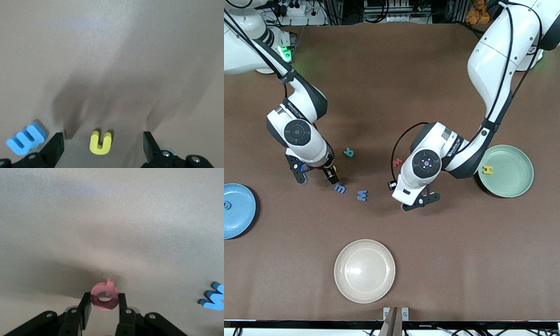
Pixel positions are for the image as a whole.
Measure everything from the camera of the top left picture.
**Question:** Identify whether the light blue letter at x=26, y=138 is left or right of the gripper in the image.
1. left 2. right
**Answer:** 1

